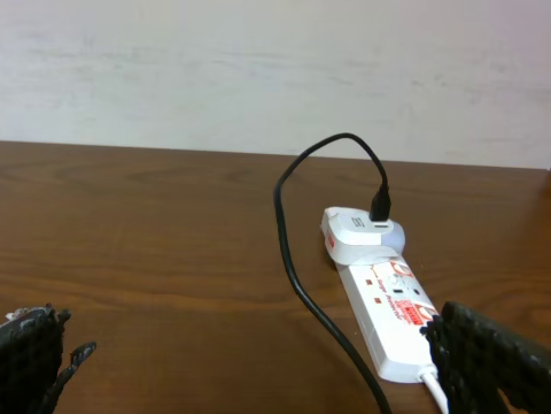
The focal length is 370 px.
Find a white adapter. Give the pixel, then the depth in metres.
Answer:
(364, 230), 0.357 metres

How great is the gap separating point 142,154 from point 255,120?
0.190 meters

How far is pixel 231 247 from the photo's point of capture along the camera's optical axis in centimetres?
40.4

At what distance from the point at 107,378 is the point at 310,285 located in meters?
0.196

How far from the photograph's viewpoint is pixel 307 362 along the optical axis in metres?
0.293

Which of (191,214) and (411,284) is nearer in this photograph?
(411,284)

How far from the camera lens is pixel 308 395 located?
270mm

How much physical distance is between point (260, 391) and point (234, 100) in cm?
43.9

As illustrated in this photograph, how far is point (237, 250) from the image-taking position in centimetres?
40.2

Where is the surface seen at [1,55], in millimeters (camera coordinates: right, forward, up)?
(-401, 504, 222)

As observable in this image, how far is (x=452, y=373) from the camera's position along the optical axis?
8.4cm

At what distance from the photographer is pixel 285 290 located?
0.358 meters

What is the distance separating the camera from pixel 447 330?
0.088m

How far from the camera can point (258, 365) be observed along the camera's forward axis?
0.284 m

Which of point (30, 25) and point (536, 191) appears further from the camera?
point (536, 191)

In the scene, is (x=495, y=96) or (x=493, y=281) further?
(x=495, y=96)

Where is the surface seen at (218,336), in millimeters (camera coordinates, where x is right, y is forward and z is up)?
(-47, 302, -106)

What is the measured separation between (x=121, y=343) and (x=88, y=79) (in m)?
0.426
